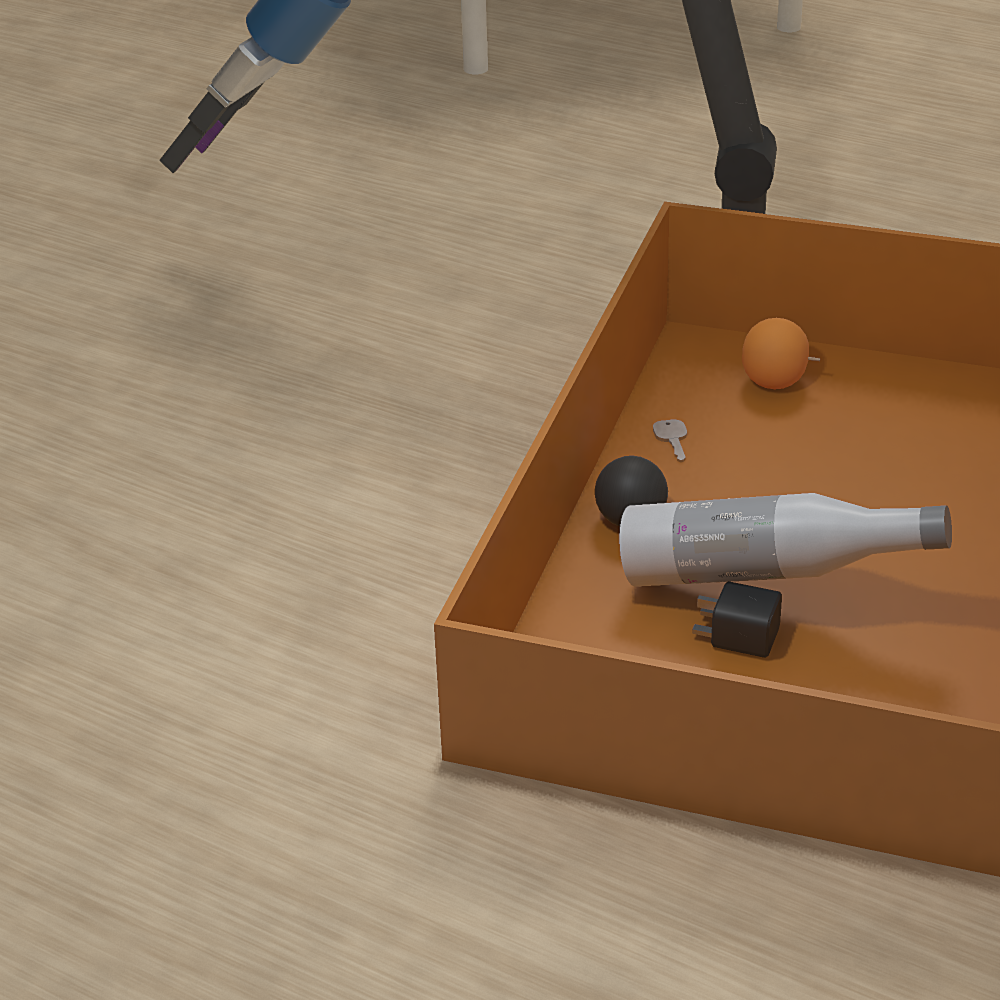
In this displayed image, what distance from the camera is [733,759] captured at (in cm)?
125.2

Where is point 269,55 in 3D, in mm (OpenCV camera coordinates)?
(-204, -393, 1743)

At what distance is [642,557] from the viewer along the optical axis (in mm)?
1426

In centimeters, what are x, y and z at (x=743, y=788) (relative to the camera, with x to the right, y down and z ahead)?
(15.6, 18.5, 126.4)

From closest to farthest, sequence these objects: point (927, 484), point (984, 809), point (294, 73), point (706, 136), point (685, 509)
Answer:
point (984, 809), point (685, 509), point (927, 484), point (706, 136), point (294, 73)

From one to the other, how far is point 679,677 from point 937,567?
34.5 centimetres

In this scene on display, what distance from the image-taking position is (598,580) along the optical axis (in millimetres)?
1485

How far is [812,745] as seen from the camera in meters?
1.224

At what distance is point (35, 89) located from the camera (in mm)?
2240

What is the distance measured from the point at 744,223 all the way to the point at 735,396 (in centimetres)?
15.2

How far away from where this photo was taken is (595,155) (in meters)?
2.066

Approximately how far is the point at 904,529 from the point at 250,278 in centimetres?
76.2

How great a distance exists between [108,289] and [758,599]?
0.771 metres

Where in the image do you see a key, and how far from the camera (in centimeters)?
(671, 435), 163.2 centimeters

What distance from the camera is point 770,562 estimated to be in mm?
1394

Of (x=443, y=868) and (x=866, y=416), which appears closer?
(x=443, y=868)

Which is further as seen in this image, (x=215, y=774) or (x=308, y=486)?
(x=308, y=486)

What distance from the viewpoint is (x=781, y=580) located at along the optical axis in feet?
4.853

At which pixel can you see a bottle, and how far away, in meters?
(767, 537), 1.389 meters
